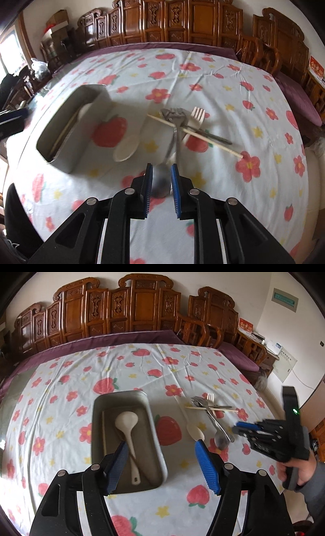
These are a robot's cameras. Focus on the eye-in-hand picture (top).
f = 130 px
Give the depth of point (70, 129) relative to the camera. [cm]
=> ~26 cm
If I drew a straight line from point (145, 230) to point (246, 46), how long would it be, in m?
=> ~0.99 m
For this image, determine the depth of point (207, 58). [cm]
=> ~41 cm
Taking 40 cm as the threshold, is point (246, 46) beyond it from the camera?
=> yes
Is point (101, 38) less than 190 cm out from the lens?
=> yes
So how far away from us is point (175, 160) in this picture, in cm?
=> ~19 cm
